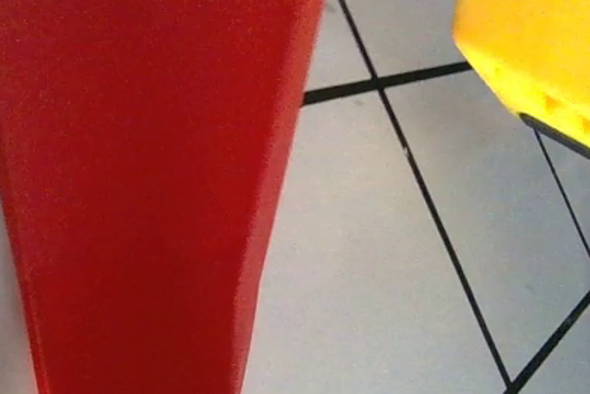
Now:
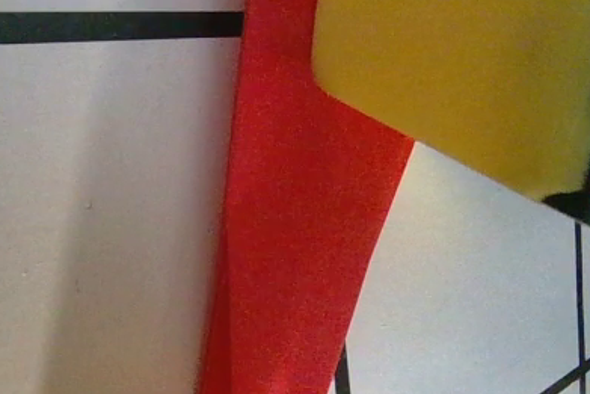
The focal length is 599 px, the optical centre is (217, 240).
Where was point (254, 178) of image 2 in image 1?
[74, 287]
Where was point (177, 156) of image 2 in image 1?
out of view
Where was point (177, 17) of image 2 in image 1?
out of view
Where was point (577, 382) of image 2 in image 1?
out of view
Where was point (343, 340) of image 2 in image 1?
out of view
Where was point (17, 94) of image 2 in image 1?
out of view
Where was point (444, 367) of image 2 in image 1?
out of view
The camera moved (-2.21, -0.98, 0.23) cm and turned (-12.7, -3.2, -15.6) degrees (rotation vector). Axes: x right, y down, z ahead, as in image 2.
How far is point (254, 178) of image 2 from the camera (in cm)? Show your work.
In image 1: (74, 287)
Lens distortion: small
Corrected for the turn = (74, 287) rotated by (12.7, 3.2, 15.6) degrees = (118, 119)
Disparity in x = 118 - 254 = -136 px
Pixels from centre = 118 - 217 = -99 px
Depth = (focal length * move right - pixels from centre * move ahead) / disparity = (599 * (-2.21) - (-99) * 0.23) / (-136) = (-1323.79 - (-22.77)) / (-136) = -1301.02 / (-136) = 9.6 cm
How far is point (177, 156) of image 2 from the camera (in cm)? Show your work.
In image 1: out of view, so can't triangulate
Depth ~ 9.1 cm
